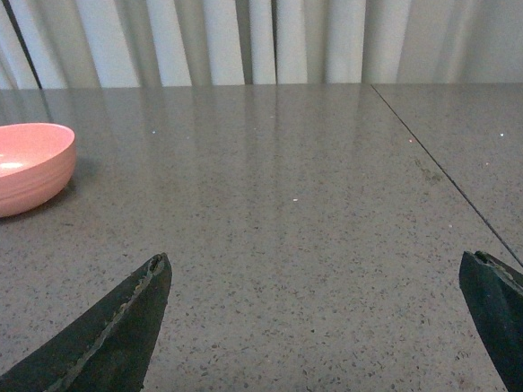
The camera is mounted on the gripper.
Operator: Quick one: lateral offset from the jaws to the bowl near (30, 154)? [cm] No need to be exact.
Robot: 29 cm to the left.
Operator: How much more must the gripper move forward for its fingers to be level with the bowl? [cm] No need to be exact.
Robot: 29 cm.
